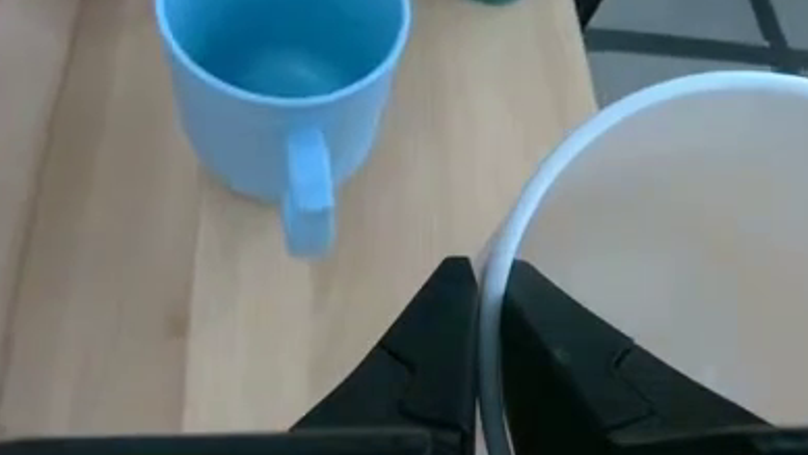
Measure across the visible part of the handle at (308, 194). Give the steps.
Actual size ≈ 4.5 cm
Opposite edges: (308, 129), (308, 256)
Size in the image = 256 - 129 = 127 px
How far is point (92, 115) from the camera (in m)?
0.451
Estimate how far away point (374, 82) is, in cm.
22.6
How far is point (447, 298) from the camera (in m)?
0.088
